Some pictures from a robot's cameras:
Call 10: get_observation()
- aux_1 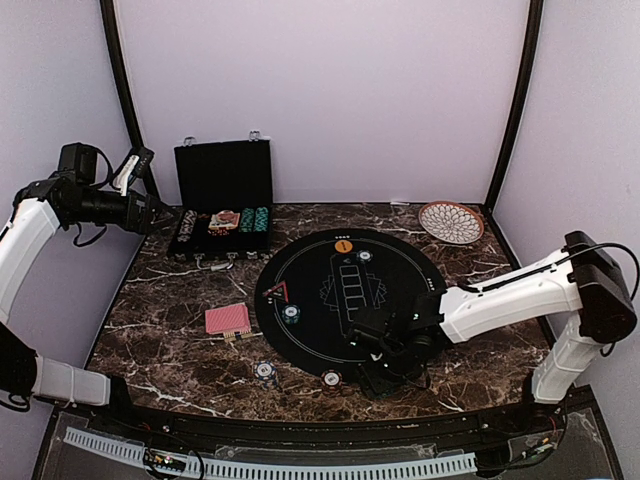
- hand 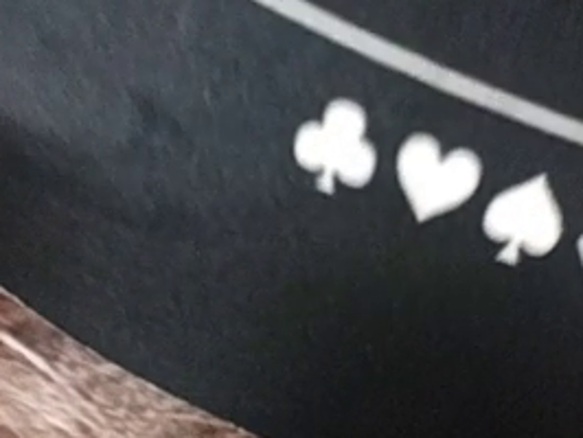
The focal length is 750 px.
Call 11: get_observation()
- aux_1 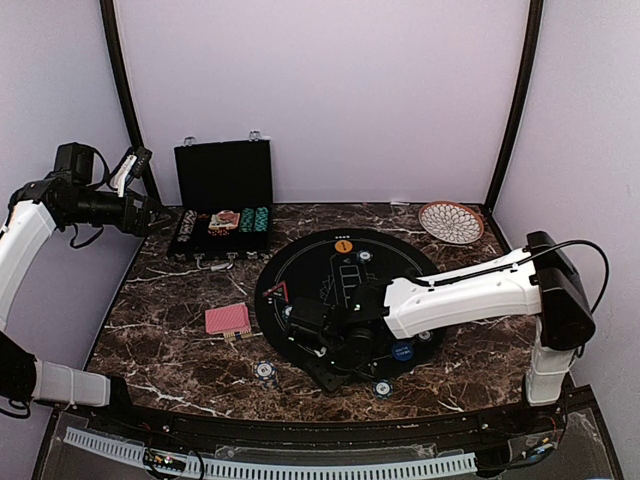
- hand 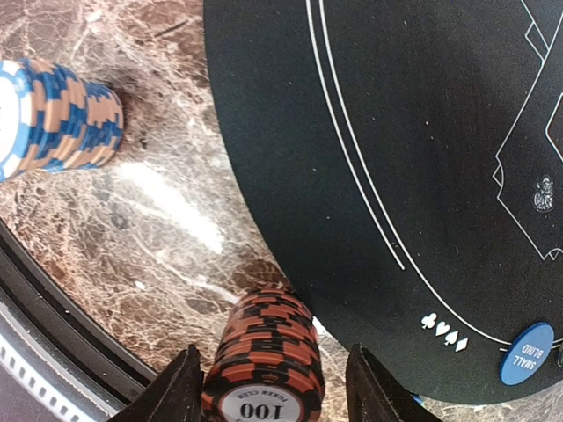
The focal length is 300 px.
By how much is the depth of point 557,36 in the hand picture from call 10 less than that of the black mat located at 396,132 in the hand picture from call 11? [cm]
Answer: 4.3 cm
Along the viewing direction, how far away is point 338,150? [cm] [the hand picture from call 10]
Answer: 8.1 cm
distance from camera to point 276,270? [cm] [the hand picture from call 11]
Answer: 13.0 cm
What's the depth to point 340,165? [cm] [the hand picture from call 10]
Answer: 8.1 cm
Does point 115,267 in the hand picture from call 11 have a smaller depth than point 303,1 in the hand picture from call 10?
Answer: no
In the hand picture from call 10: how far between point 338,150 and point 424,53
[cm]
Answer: 1.4 cm
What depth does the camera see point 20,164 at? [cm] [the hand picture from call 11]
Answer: 6.8 cm
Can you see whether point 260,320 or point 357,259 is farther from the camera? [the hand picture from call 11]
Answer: point 357,259
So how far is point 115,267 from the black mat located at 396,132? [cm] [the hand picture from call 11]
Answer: 14.3 cm
